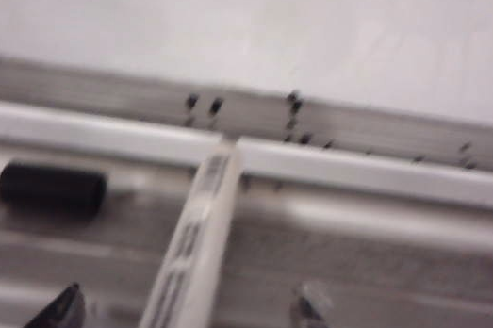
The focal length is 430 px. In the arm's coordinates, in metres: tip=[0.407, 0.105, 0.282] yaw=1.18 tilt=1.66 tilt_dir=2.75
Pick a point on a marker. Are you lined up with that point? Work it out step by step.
Marker: pixel (193, 261)
Where the gripper would land, going straight down: (185, 303)
Offset right in the image: about 0.000 m
Offset up in the image: about 0.012 m
Image right, in the arm's axes = (cos(yaw), sin(yaw)) = (cos(1.18), sin(1.18)) = (0.381, 0.925)
Image up, in the arm's axes = (-sin(yaw), cos(yaw)) = (-0.925, 0.381)
Move = offset right * image right + offset up * image up = 0.000 * (0.381, 0.925) + 0.012 * (-0.925, 0.381) = (-0.011, 0.005) m
Target = tip + move = (0.407, 0.105) + (-0.011, 0.005) = (0.396, 0.110) m
Length of the move = sqrt((-0.011)^2 + 0.005^2) = 0.012 m
Lined up (within 0.02 m)? 0.012 < 0.02, so yes
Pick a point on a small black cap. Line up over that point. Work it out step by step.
Small black cap: pixel (52, 187)
Where the gripper would land, going straight down: (185, 303)
Offset right in the image: about -0.050 m
Offset up in the image: about 0.052 m
Image right, in the arm's axes = (cos(yaw), sin(yaw)) = (cos(1.18), sin(1.18)) = (0.381, 0.925)
Image up, in the arm's axes = (-sin(yaw), cos(yaw)) = (-0.925, 0.381)
Move = offset right * image right + offset up * image up = -0.050 * (0.381, 0.925) + 0.052 * (-0.925, 0.381) = (-0.067, -0.026) m
Target = tip + move = (0.407, 0.105) + (-0.067, -0.026) = (0.340, 0.079) m
Length of the move = sqrt((-0.067)^2 + (-0.026)^2) = 0.072 m
Already lined up (within 0.02 m)? 0.072 >= 0.02, so no
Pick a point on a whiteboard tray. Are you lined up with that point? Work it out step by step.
Whiteboard tray: pixel (409, 223)
Where the gripper would land, going straight down: (185, 303)
Offset right in the image: about 0.075 m
Offset up in the image: about 0.059 m
Image right, in the arm's axes = (cos(yaw), sin(yaw)) = (cos(1.18), sin(1.18)) = (0.381, 0.925)
Image up, in the arm's axes = (-sin(yaw), cos(yaw)) = (-0.925, 0.381)
Move = offset right * image right + offset up * image up = 0.075 * (0.381, 0.925) + 0.059 * (-0.925, 0.381) = (-0.026, 0.092) m
Target = tip + move = (0.407, 0.105) + (-0.026, 0.092) = (0.381, 0.197) m
Length of the move = sqrt((-0.026)^2 + 0.092^2) = 0.096 m
Lined up (within 0.02 m)? 0.096 >= 0.02, so no
